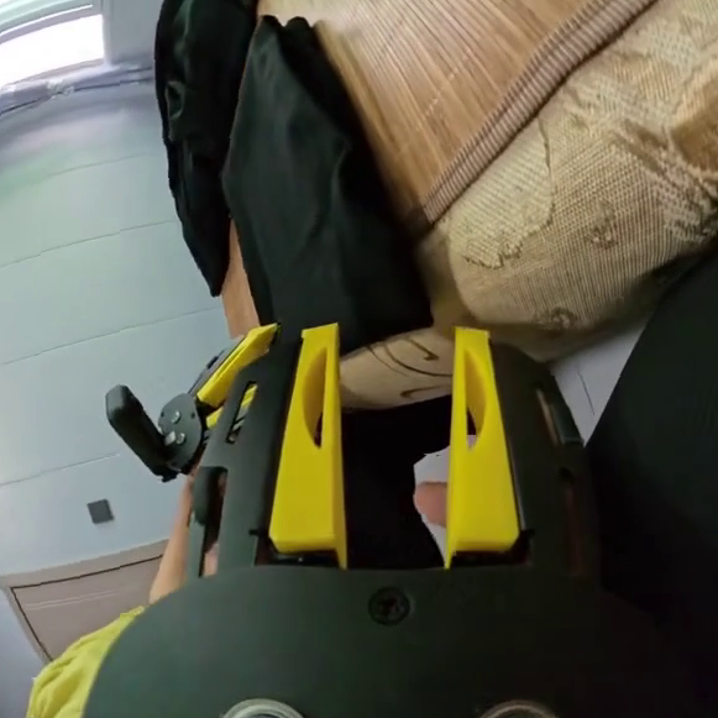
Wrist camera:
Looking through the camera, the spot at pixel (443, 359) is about 28.9 centimeters away.
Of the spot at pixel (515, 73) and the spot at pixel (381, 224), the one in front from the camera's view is the spot at pixel (515, 73).
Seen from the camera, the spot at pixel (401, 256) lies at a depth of 21.5 centimeters.
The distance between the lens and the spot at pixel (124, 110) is 175.0 centimeters.
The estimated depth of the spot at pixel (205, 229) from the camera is 102.8 centimeters.
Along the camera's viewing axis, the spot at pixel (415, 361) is 31.7 centimeters out.
